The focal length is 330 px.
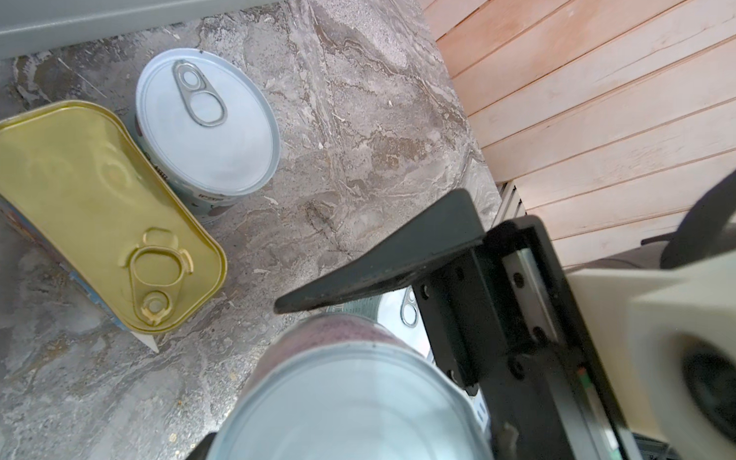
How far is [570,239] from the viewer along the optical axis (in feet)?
2.272

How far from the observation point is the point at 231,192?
0.176 metres

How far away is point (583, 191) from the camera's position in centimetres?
64.0

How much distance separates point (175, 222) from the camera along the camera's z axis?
165 mm

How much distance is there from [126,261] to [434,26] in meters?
0.623

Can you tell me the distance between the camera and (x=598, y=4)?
20.20 inches

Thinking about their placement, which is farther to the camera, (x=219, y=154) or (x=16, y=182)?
(x=219, y=154)

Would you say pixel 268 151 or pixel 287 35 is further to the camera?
pixel 287 35

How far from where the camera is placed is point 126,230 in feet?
0.488

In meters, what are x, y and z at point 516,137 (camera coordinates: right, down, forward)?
(0.274, -0.157, 0.645)

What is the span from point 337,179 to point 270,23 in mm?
140

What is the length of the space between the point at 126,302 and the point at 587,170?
27.67 inches

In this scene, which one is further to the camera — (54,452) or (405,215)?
(405,215)

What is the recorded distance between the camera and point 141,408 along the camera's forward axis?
0.173m

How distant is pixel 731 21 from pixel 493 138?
0.310 metres

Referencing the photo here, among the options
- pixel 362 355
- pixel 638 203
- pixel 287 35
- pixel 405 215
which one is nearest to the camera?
pixel 362 355

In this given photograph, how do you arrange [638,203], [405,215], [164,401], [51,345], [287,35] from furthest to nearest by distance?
[638,203] → [405,215] → [287,35] → [164,401] → [51,345]

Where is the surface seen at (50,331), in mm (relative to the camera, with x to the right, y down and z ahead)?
(-158, 47, 155)

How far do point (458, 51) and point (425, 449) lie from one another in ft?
2.137

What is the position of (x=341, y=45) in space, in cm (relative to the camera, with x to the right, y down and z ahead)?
(-3.0, -18.5, 37.4)

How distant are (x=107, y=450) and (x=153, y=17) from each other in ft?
0.795

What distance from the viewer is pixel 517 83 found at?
1.978ft

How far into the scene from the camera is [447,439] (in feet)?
0.273
